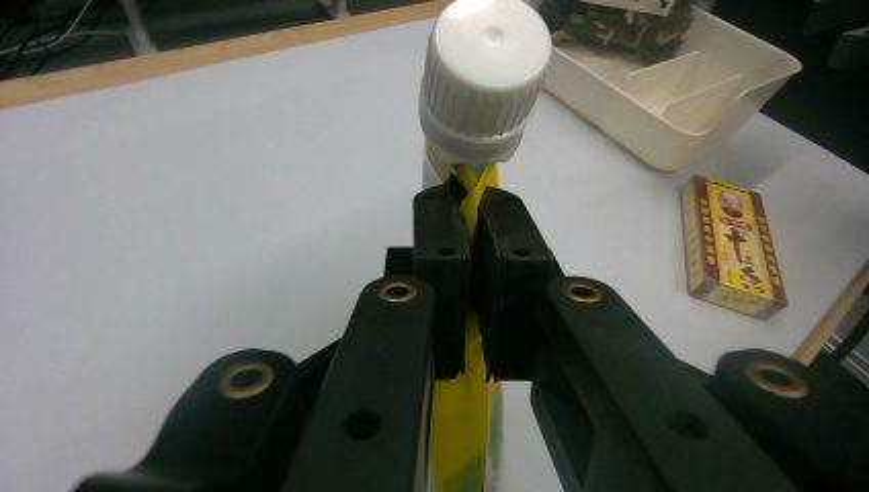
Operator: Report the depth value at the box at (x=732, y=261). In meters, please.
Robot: 0.33 m
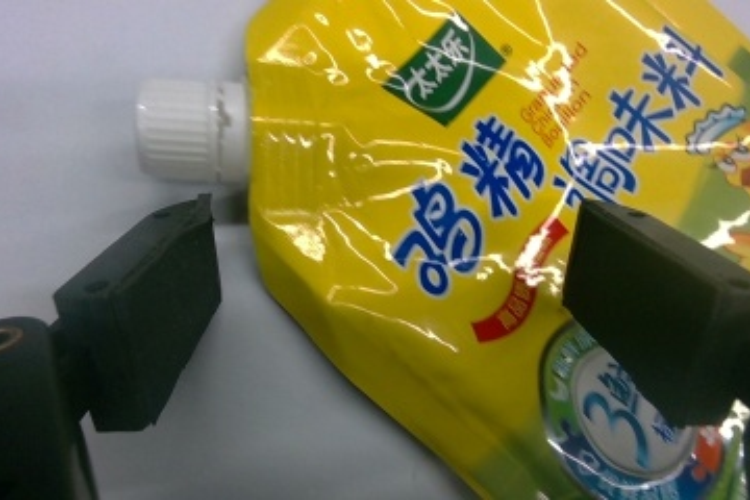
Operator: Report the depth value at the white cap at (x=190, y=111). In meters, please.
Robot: 0.09 m
